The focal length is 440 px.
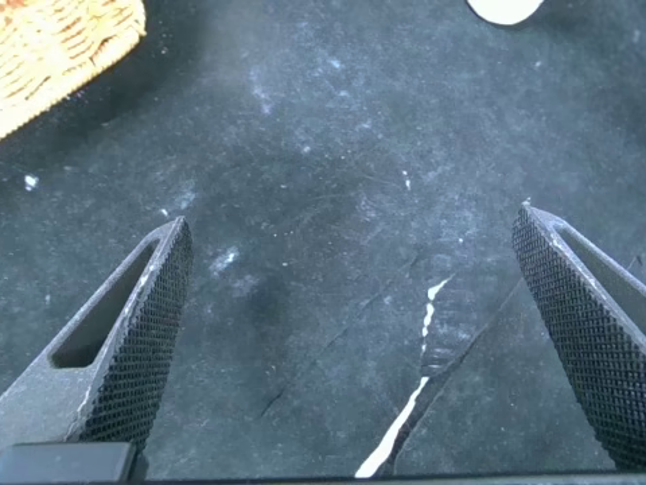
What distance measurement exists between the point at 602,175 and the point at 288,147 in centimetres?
19.9

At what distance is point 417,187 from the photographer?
233 mm

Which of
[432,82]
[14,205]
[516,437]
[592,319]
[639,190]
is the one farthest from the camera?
[639,190]

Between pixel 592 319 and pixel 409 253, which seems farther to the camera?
pixel 409 253

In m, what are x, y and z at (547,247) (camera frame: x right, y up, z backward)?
(0.053, -0.001, -0.102)

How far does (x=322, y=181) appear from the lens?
0.721ft

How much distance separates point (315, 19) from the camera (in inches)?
9.46

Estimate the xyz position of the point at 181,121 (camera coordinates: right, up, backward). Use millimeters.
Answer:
(-68, 58, -207)

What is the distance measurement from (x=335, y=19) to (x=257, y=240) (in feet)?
0.45

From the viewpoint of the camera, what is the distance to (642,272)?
10.34 inches

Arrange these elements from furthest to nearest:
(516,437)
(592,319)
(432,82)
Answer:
(432,82) → (516,437) → (592,319)

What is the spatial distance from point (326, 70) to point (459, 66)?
8.5 cm

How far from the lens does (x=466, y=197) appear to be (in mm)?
240

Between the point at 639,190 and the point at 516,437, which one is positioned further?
the point at 639,190

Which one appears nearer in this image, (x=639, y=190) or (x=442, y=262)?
(x=442, y=262)

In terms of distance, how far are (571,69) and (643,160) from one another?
3.00 inches

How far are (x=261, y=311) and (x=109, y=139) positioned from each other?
10.5cm

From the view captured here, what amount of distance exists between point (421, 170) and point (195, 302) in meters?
0.14

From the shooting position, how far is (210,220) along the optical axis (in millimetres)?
200

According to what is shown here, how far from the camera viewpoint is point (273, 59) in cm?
22.8

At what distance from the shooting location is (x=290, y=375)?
194 mm

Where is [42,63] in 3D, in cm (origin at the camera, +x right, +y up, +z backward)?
(-11.4, 7.3, -17.4)

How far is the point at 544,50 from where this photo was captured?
283 mm
